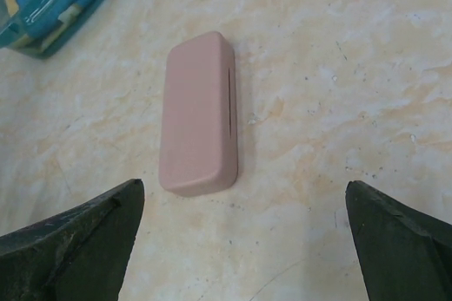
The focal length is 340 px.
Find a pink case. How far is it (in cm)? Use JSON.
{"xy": [198, 160], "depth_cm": 29.2}
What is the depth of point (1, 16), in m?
0.606
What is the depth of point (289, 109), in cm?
30.5
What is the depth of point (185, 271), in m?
0.293
